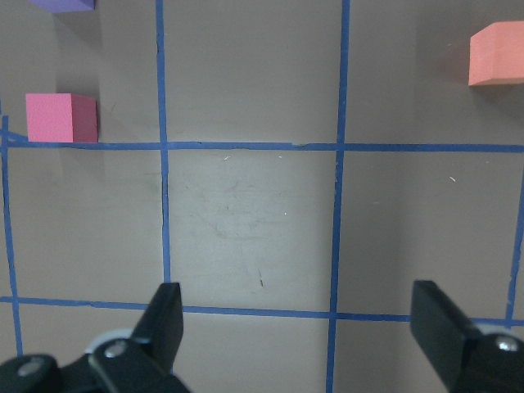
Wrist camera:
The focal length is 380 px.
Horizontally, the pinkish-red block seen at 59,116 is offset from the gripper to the left.
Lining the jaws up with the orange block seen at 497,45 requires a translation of 233 mm right and 146 mm up.
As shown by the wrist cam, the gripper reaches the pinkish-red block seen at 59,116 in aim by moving up.
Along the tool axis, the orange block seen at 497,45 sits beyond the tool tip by 302 mm.
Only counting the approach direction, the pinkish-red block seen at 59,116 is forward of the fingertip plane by 329 mm.
